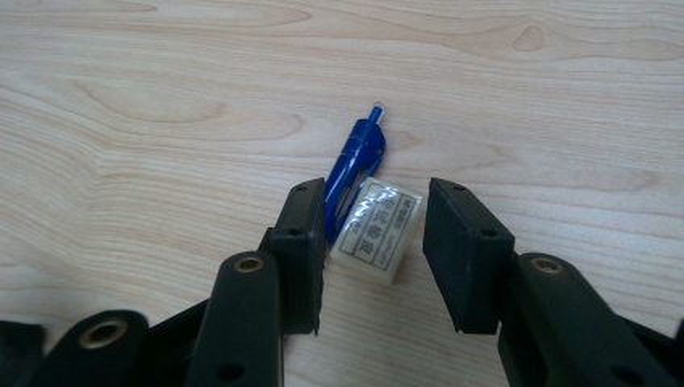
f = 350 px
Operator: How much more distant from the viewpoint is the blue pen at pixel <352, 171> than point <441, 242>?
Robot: The blue pen at pixel <352, 171> sits 4.0 centimeters further back.
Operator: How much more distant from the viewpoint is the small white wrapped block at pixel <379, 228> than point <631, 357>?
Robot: The small white wrapped block at pixel <379, 228> sits 7.0 centimeters further back.
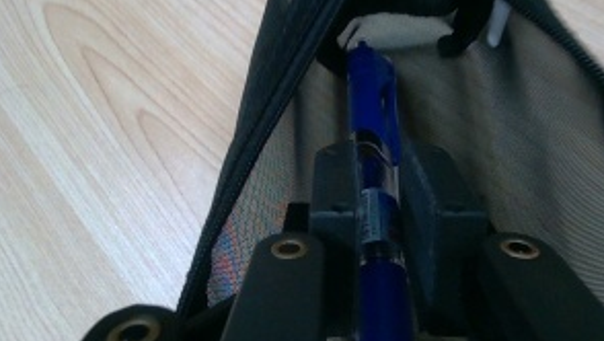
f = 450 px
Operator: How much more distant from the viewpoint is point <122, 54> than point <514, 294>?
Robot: Point <122, 54> sits 14.8 centimeters further back.
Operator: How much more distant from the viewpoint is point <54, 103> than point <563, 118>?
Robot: Point <54, 103> sits 5.7 centimeters further back.
